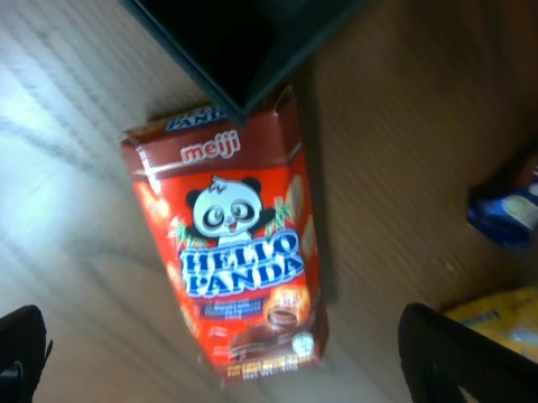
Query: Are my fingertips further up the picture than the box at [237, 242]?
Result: no
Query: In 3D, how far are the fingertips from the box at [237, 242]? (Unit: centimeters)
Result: about 7cm
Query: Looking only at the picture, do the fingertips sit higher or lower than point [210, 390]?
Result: higher
